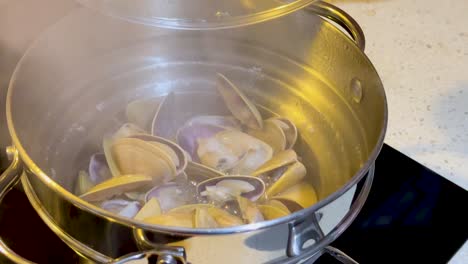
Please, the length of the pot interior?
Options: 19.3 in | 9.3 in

9.3 in

